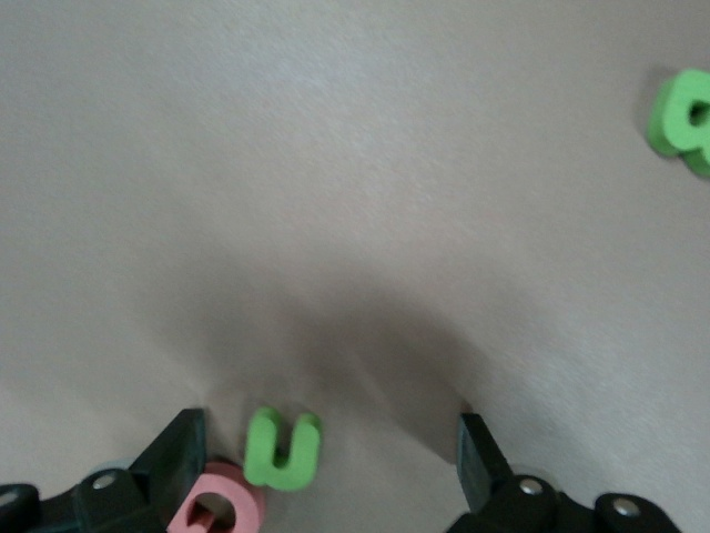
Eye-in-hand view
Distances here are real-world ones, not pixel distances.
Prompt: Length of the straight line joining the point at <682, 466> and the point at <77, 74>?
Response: about 23.8cm

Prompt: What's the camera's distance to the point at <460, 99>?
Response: about 13.4cm

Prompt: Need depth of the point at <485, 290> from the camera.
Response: about 14.0cm

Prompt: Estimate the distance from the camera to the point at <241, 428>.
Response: about 14.8cm

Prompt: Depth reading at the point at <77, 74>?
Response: about 13.7cm

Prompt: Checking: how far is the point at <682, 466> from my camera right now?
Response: about 14.4cm

